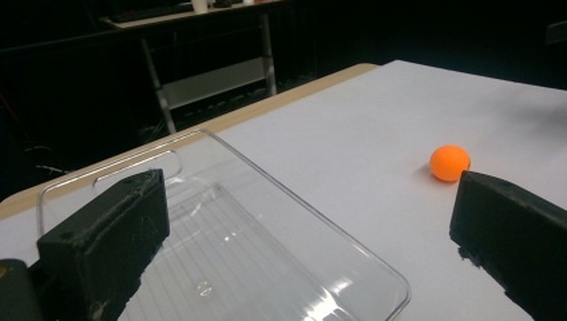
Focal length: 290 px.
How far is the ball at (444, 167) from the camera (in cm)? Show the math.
Real span ≈ 4.4 cm
Opposite edges: (434, 179), (462, 148)
Span in pixels = √((462 − 434)² + (179 − 148)²) = 42 px
Distance = focal length × real span ÷ span in pixels = 290 × 4.4 ÷ 42 = 30.4 cm
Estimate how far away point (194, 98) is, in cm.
182.8
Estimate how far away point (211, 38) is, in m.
1.857
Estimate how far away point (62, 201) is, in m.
0.258
